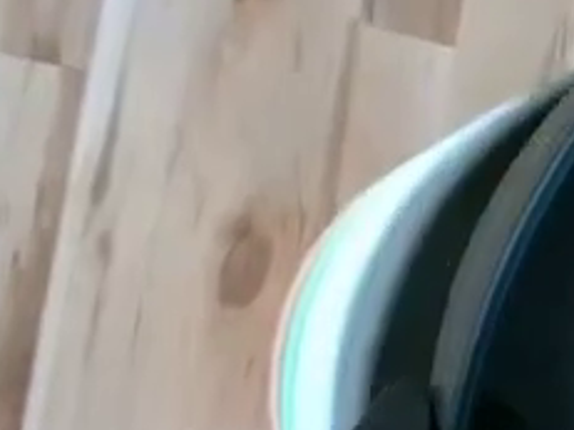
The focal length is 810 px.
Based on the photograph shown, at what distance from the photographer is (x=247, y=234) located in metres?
0.30

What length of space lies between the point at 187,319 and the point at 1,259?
2.57 inches

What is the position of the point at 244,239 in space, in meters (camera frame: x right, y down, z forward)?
(-0.015, 0.010, 0.298)

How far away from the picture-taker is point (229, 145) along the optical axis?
0.989ft

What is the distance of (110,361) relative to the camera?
0.29 meters

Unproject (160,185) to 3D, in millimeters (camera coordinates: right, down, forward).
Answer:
(-44, -10, 296)

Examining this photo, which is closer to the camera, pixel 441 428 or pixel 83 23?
pixel 441 428

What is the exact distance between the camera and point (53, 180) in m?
0.29

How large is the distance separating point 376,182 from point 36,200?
12.2 centimetres

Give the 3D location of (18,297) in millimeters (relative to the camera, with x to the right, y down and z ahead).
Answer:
(-90, 29, 284)

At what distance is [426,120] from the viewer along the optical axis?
1.033 ft

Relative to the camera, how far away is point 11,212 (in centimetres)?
28.7

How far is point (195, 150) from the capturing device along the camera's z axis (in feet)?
0.98

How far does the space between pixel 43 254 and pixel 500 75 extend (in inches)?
7.34

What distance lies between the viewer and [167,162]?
0.30 m

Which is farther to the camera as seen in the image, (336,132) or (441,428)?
(336,132)

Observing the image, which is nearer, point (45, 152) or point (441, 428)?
point (441, 428)

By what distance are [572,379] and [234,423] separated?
0.616ft

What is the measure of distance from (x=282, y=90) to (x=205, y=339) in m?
0.10

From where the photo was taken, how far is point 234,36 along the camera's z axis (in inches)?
12.08

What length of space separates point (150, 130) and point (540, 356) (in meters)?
0.20
